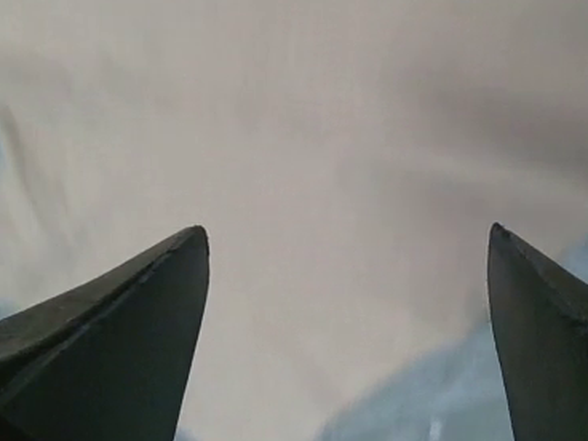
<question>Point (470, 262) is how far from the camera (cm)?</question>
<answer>It's 23.1 centimeters away.</answer>
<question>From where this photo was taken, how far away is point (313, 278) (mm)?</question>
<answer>Point (313, 278) sits about 257 millimeters away.</answer>
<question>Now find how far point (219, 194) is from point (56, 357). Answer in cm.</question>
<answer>It comes to 16.9 centimeters.</answer>
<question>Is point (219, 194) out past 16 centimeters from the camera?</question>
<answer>Yes.</answer>
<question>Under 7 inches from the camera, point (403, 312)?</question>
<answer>No.</answer>
